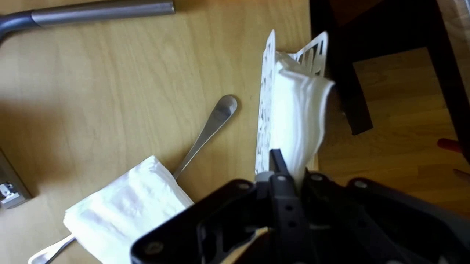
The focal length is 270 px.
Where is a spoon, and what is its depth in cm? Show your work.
Pixel: (226, 106)
Edges: (187, 164), (233, 96)
Size in pixels = sqrt((233 - 187)^2 + (164 - 96)^2) = 82 px
Actual size ≈ 10.8 cm
Depth = focal length * actual size / size in pixels = 270 * 10.8 / 82 = 35.6 cm
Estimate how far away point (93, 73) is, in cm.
34.2
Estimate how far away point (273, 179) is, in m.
0.127
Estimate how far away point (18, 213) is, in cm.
38.5
